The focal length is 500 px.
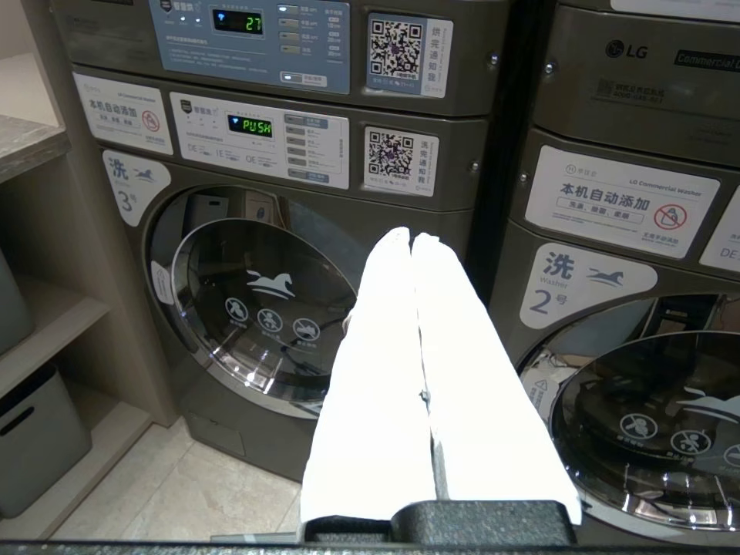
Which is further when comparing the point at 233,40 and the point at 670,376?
the point at 670,376

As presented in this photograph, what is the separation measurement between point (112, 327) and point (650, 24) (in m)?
1.201

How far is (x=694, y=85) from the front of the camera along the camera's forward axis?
1.657 feet

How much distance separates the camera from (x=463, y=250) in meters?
0.758

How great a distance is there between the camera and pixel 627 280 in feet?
2.140

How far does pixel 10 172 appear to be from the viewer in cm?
82.3

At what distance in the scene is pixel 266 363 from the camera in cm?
105.7

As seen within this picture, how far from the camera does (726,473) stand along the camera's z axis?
31.11 inches

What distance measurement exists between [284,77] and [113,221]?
53.4 centimetres

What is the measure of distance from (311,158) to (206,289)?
0.419 metres

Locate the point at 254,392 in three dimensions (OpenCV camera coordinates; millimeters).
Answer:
(-255, 253, 1102)

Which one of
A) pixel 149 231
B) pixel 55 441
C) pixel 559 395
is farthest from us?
pixel 55 441

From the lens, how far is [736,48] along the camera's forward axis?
0.476 m

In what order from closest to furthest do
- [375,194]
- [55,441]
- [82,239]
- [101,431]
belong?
1. [375,194]
2. [82,239]
3. [55,441]
4. [101,431]

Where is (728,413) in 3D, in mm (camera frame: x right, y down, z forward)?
(522, 198, 732)

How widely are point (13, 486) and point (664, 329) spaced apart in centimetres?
135.4

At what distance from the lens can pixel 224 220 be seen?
86.2 cm

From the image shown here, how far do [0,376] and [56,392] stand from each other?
6.66 inches

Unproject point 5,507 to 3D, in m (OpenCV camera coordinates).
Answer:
(-0.832, 0.525, 1.121)

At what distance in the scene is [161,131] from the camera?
30.70 inches

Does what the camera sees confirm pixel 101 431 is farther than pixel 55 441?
Yes

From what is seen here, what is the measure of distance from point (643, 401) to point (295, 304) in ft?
1.956
